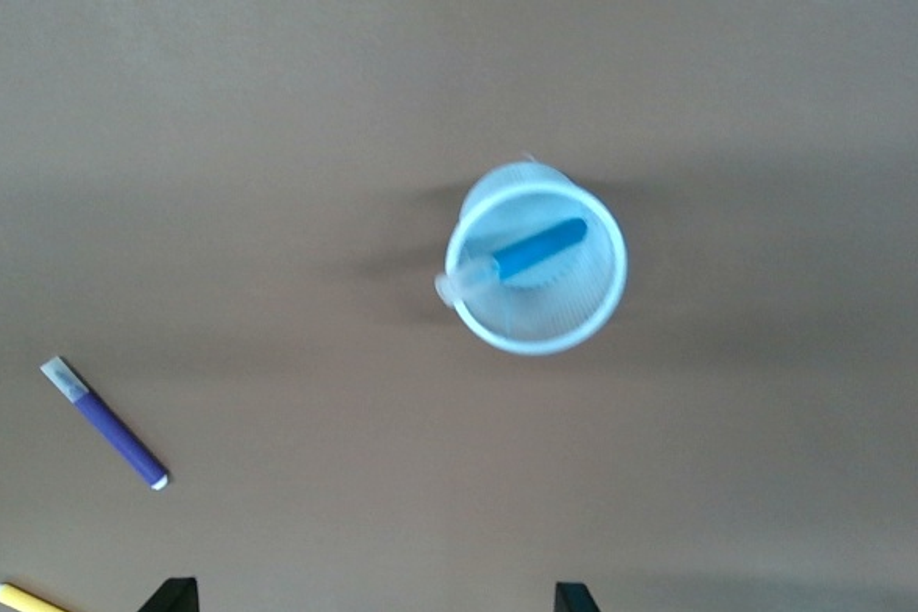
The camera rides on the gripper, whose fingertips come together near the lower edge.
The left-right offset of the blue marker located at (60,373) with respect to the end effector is 27 centimeters left.
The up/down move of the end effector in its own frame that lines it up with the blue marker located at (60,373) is 3 centimeters up.
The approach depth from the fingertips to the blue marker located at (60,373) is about 31 centimeters.
